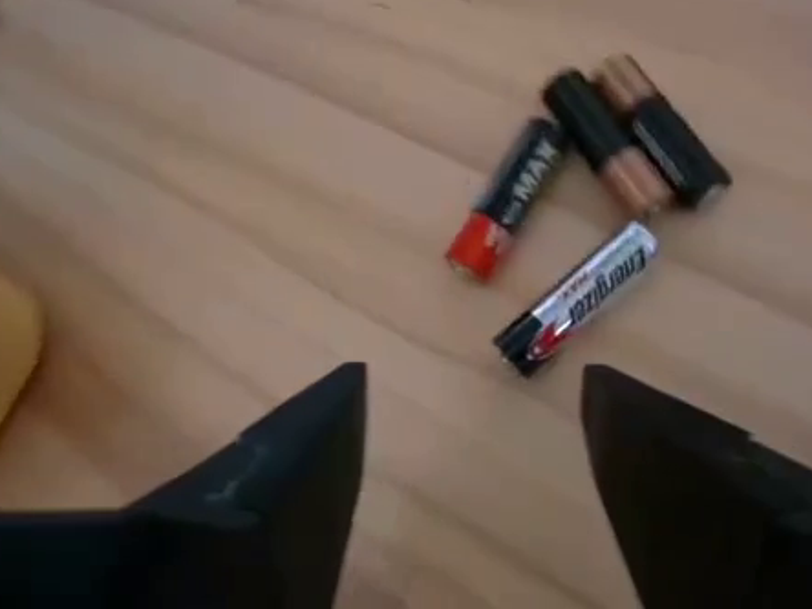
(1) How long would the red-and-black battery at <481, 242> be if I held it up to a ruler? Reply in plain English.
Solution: Around 5.0 centimetres long.
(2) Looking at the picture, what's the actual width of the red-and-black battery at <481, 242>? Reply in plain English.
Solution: Around 1.3 centimetres across.
